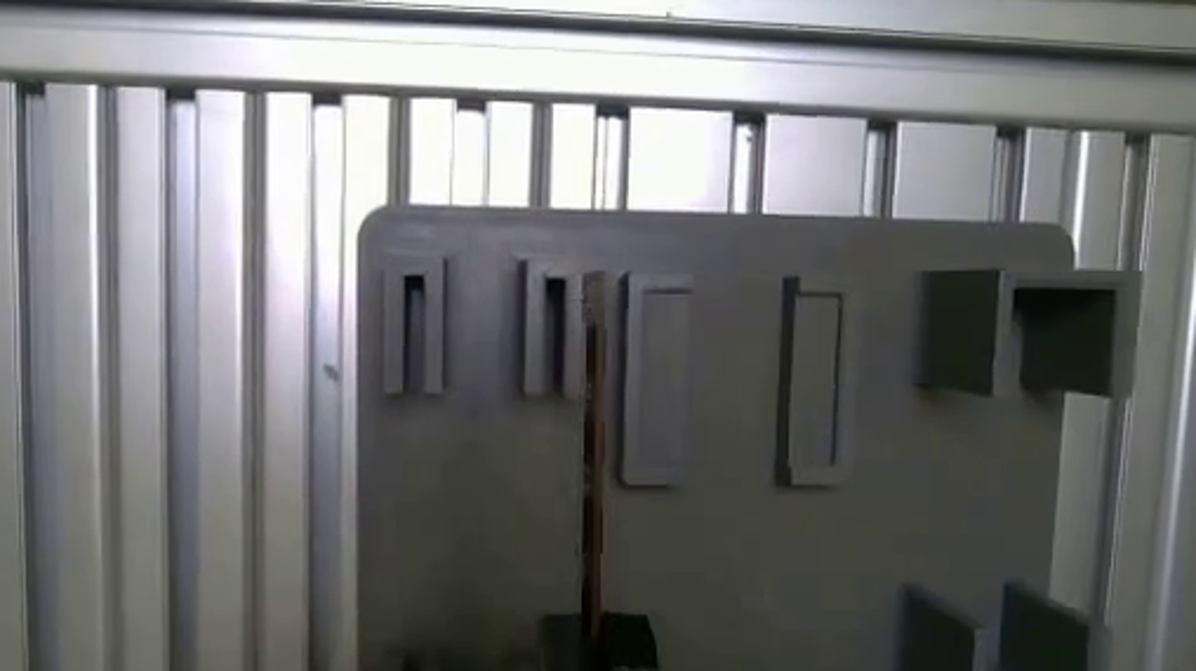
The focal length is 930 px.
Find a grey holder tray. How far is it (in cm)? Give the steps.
Position in the image: (832, 476)
Edges: (360, 464), (1054, 488)
Size in pixels = sqrt((1054 - 360)^2 + (488 - 464)^2) = 694 px
Actual size: about 20.5 cm
Depth = focal length * actual size / size in pixels = 930 * 20.5 / 694 = 27.5 cm
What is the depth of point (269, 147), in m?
0.256
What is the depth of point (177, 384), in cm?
26.1
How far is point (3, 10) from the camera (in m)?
0.248
